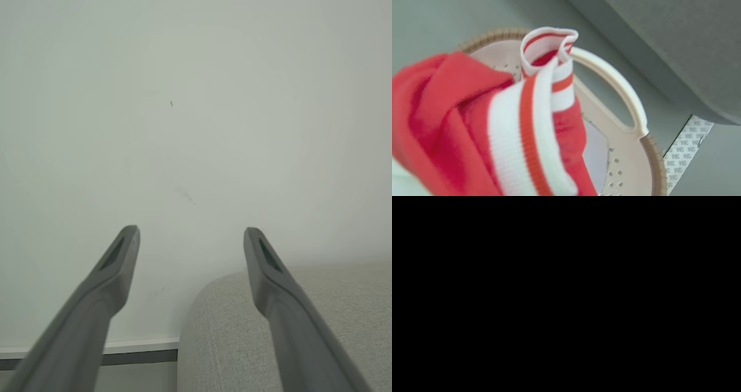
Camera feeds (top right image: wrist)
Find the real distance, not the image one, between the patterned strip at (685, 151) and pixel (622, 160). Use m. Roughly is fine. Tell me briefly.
0.24 m

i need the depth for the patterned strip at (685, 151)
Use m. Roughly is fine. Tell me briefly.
I'd estimate 0.47 m.

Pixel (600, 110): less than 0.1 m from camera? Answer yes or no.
No.

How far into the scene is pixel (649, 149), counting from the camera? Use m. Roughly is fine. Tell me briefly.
Somewhere near 0.25 m.

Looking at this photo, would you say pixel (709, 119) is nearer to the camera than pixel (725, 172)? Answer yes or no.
Yes.

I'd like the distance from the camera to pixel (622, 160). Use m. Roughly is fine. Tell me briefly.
Estimated at 0.28 m.

